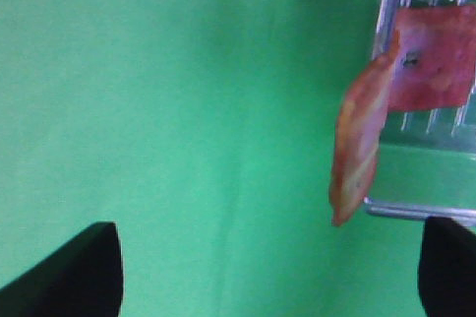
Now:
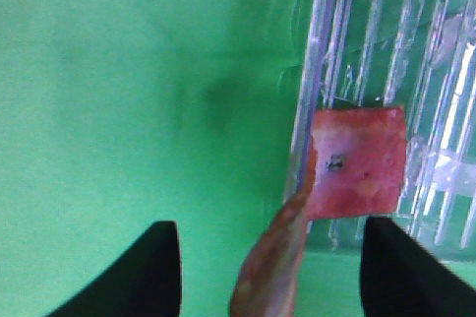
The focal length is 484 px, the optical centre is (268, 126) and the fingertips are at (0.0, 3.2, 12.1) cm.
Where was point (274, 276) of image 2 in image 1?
[368, 114]
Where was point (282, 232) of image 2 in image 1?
[376, 75]
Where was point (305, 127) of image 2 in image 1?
[383, 25]
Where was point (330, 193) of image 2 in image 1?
[405, 88]
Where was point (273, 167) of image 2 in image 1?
[353, 66]
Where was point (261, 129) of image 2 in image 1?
[342, 29]
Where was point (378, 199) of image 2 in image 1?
[449, 93]
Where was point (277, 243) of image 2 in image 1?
[372, 84]
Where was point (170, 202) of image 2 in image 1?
[262, 97]
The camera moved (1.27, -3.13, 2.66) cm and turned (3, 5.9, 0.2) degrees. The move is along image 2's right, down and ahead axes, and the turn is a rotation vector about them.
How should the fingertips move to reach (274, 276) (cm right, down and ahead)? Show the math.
Match in image 1: (368, 114)
Lens distortion: small
Corrected for the turn = (368, 114) rotated by (-3, -5.9, -0.2) degrees = (317, 139)
Shift in y = 139 − 276 = -137 px
Pixels from centre = 139 − 126 = 13 px
Depth = (focal length × move down − pixels from centre × move ahead) / shift = (484 × (-3.13) − 13 × 2.66) / (-137) = (-1514.92 − 34.58) / (-137) = -1549.5 / (-137) = 11.3 cm
Right of the camera = (x − centre x) × depth / focal length = (274 − 268) × 11.3 / 484 = 0.1 cm
Down from the camera = (y − centre y) × depth / focal length = (276 − 126) × 11.3 / 484 = 3.5 cm
From the fingertips = (right, down, depth) − fingertips = (0.1, 3.5, 11.3) − (0.0, 3.2, 12.1) = (0.1, 0.3, -0.8) cm
Between the fingers? yes
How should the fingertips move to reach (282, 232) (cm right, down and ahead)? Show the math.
Match in image 1: (376, 75)
Lens distortion: small
Corrected for the turn = (376, 75) rotated by (-3, -5.9, -0.2) degrees = (324, 101)
Shift in y = 101 − 232 = -131 px
Pixels from centre = 101 − 126 = -25 px
Depth = (focal length × move down − pixels from centre × move ahead) / shift = (484 × (-3.13) − (-25) × 2.66) / (-131) = (-1514.92 − (-66.5)) / (-131) = -1448.42 / (-131) = 11.1 cm
Right of the camera = (x − centre x) × depth / focal length = (282 − 268) × 11.1 / 484 = 0.3 cm
Down from the camera = (y − centre y) × depth / focal length = (232 − 126) × 11.1 / 484 = 2.4 cm
From the fingertips = (right, down, depth) − fingertips = (0.3, 2.4, 11.1) − (0.0, 3.2, 12.1) = (0.3, -0.8, -1.0) cm
Between the fingers? maybe
